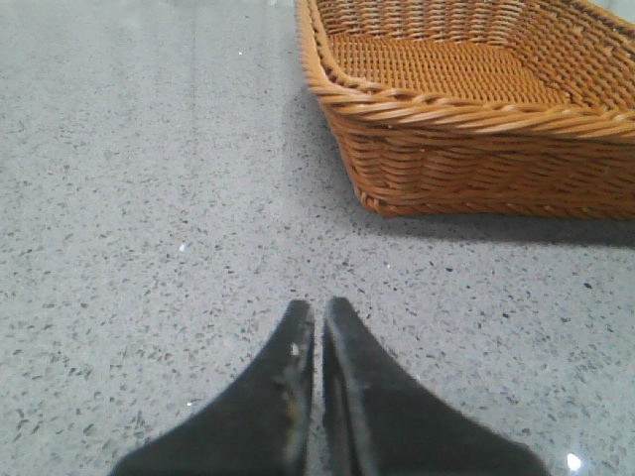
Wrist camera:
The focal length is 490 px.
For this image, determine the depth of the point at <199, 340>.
Approximately 0.166 m.
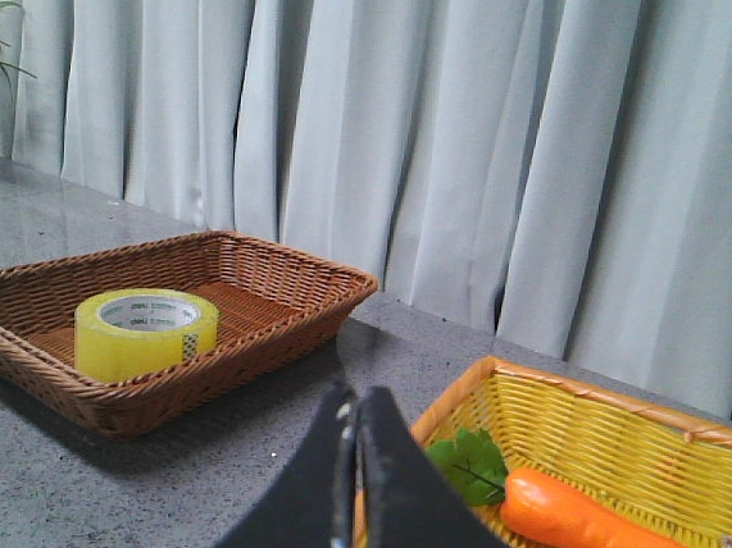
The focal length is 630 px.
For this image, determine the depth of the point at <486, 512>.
Approximately 0.411 m.
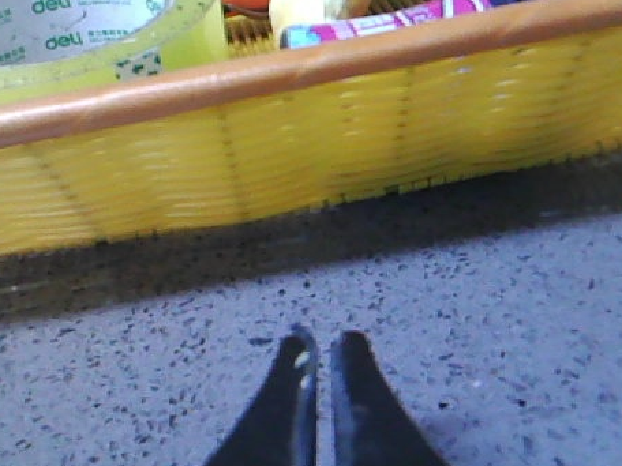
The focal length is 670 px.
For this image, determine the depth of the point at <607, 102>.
Approximately 0.180 m.
